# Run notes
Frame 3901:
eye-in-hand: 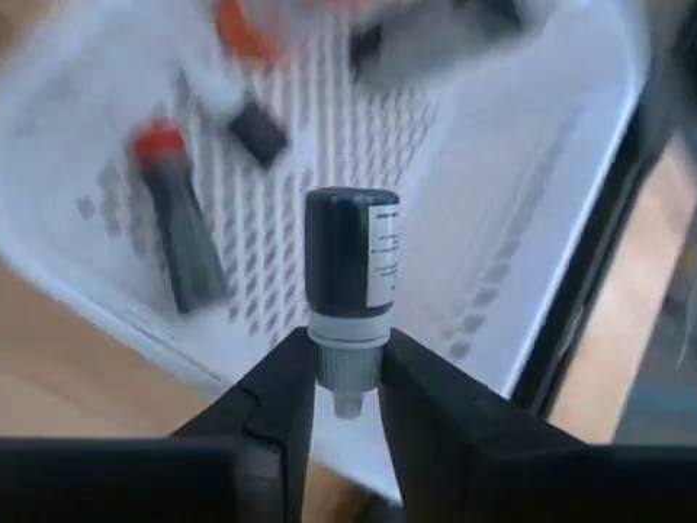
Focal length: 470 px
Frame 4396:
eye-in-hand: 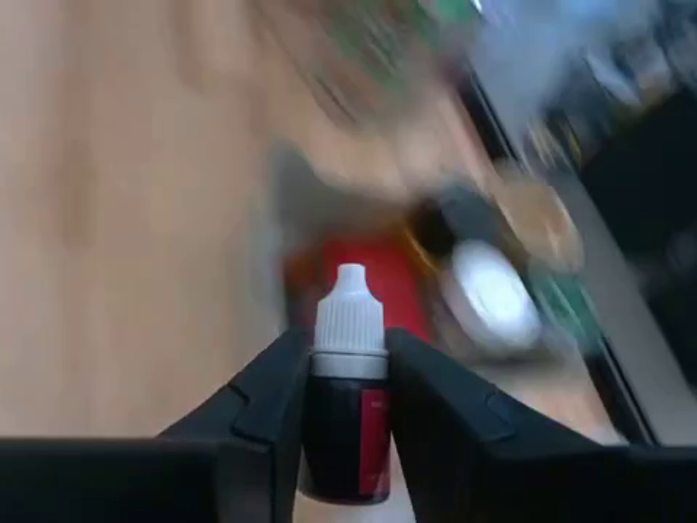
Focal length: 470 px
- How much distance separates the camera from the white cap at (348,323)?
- 0.098m.
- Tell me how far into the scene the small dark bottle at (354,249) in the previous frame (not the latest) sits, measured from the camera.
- 0.085m.
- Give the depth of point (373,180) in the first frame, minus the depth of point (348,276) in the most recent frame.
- 0.117m.
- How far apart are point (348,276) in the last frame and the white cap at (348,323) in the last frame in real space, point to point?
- 0.012m.
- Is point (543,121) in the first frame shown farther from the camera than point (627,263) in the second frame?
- Nope.
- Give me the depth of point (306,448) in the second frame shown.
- 0.091m.
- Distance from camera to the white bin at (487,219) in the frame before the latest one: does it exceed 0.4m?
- Nope.
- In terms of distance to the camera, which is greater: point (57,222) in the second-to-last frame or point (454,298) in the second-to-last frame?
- Point (454,298) in the second-to-last frame.
